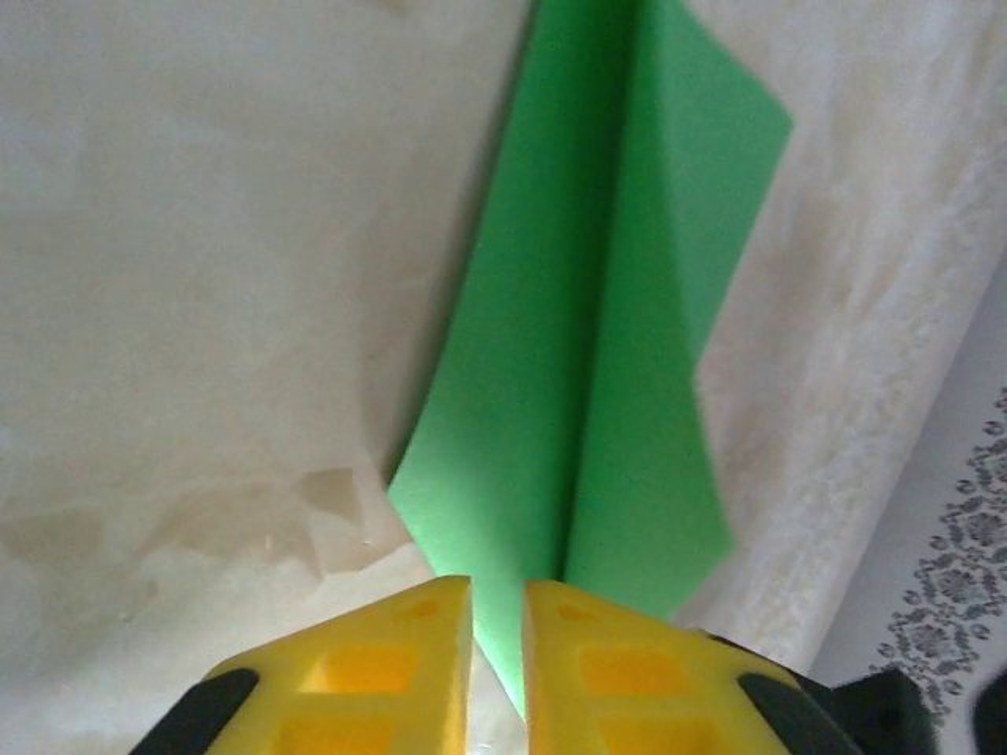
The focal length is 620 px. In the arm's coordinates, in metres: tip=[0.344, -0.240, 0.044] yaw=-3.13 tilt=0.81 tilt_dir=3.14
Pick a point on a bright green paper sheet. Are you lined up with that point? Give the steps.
Bright green paper sheet: at (557, 463)
Spot straight below the gripper: (389, 527)
Error right in the picture ≈ 0.045 m
Error up in the picture ≈ -0.007 m, after correcting for the viewing angle (in raw pixels, the point is above the landing spot)
Picture right, in the arm's axes = (cos(yaw), sin(yaw)) = (cos(-3.13), sin(-3.13)) = (-1.000, -0.012)
Picture up, in the arm's axes = (-sin(yaw), cos(yaw)) = (0.012, -1.000)
Move = error right × picture right + error up × picture up = 0.045 × (-1.000, -0.012) + (-0.007) × (0.012, -1.000) = (-0.045, 0.006) m
New position = tip + move = (0.344, -0.240) + (-0.045, 0.006) = (0.299, -0.234) m
Length of the move = √((-0.045)² + 0.006²) = 0.045 m
Lined up (within 0.02 m)? 0.045 ≥ 0.02, so no
